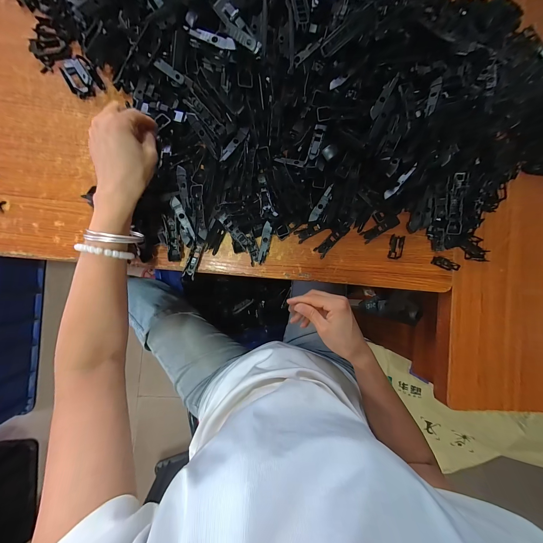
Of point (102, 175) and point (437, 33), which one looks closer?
point (102, 175)

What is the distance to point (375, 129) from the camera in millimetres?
332

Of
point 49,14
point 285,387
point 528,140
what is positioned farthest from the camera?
point 528,140

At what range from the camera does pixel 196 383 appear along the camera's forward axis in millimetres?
463

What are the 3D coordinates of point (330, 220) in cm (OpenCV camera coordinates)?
(9.2, -7.9, 36.8)

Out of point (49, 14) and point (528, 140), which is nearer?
point (49, 14)

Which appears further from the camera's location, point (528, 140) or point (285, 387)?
point (528, 140)

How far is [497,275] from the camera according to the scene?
1.384 feet

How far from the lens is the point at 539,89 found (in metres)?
0.399

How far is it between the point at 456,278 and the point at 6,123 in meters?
0.750

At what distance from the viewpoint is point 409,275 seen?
0.399m

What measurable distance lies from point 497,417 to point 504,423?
0.61 inches

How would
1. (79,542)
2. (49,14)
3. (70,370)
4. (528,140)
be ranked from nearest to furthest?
(79,542), (70,370), (49,14), (528,140)

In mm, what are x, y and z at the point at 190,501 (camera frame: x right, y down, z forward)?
(-59, 167, 172)

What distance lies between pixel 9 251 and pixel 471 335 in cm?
74.3

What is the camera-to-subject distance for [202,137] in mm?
333

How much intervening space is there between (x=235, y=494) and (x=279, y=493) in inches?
1.23

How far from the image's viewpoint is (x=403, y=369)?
2.285ft

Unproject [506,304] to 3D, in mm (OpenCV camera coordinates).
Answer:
(423, 59, 427)

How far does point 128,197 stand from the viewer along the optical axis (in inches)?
10.62

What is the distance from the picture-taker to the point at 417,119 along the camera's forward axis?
1.096ft

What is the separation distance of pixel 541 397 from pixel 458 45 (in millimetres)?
598

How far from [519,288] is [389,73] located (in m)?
0.425
